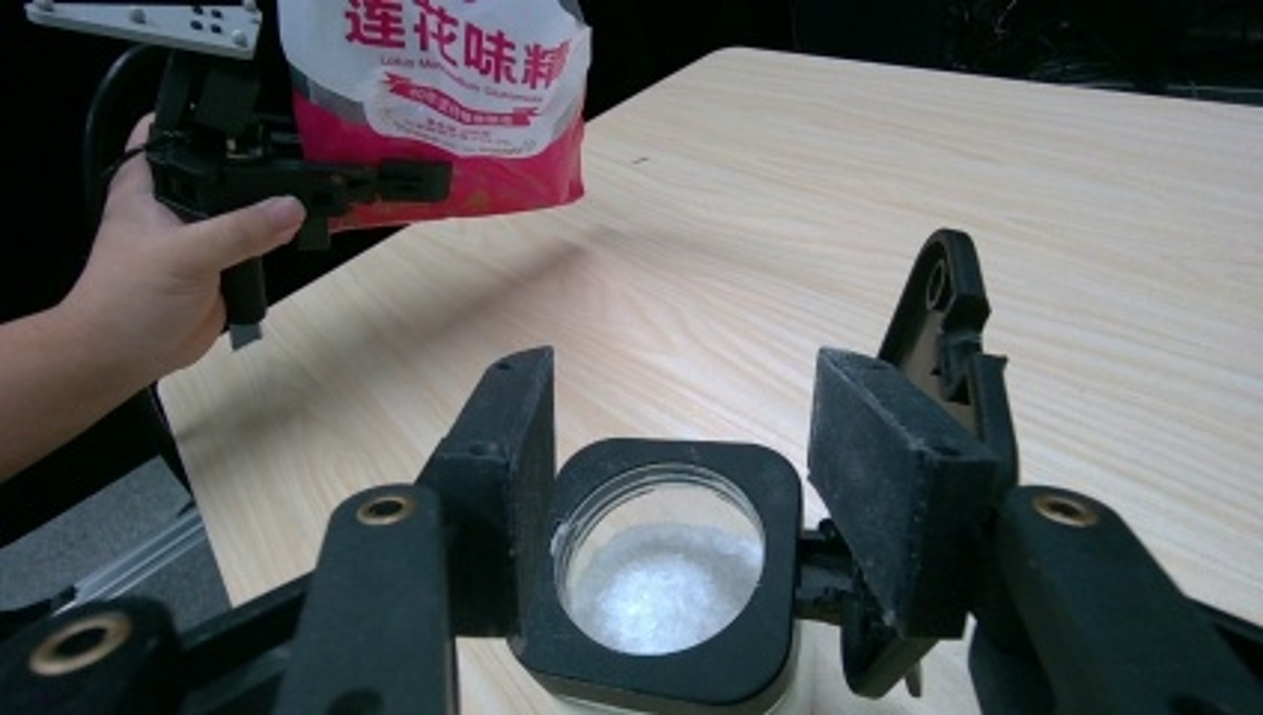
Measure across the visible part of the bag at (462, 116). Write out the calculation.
True span ≈ 13.9 cm
Endpoints: (296, 116), (579, 116)
Span in pixels = 579 - 296 = 283 px
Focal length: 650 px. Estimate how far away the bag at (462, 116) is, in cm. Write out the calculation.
Depth = focal length * true span / span in pixels = 650 * 13.9 / 283 = 31.9 cm
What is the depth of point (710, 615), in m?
0.17
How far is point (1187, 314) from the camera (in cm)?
28.6
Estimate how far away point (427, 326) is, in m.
0.41
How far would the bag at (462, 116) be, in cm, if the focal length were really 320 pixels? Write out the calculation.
Depth = focal length * true span / span in pixels = 320 * 13.9 / 283 = 15.7 cm
